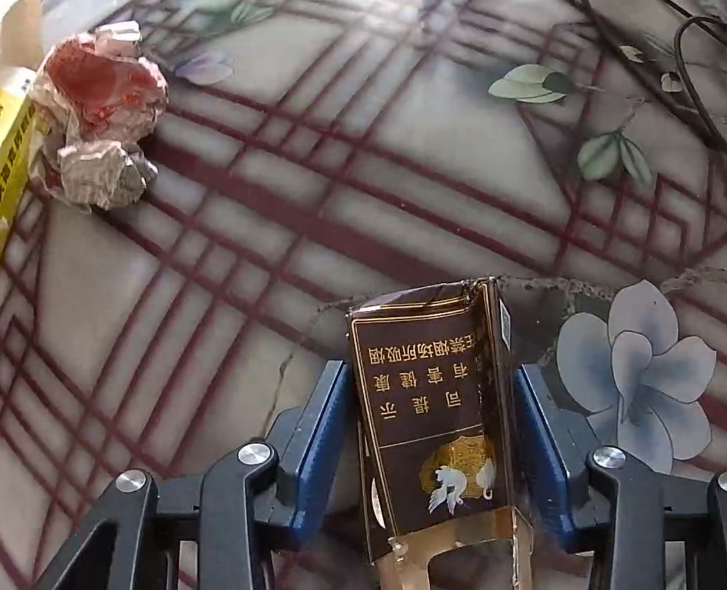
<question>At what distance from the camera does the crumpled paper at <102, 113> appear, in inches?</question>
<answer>Looks like 6.2 in.</answer>
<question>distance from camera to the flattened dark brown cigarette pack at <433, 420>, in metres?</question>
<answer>The flattened dark brown cigarette pack at <433, 420> sits about 0.101 m away.</answer>
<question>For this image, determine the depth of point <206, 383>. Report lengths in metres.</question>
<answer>Its depth is about 0.137 m.</answer>
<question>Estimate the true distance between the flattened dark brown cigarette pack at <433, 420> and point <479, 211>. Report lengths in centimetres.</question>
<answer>Roughly 8.0 cm in a straight line.</answer>
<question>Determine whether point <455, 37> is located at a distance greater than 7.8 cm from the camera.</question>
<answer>yes</answer>
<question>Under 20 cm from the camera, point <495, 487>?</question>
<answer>yes</answer>
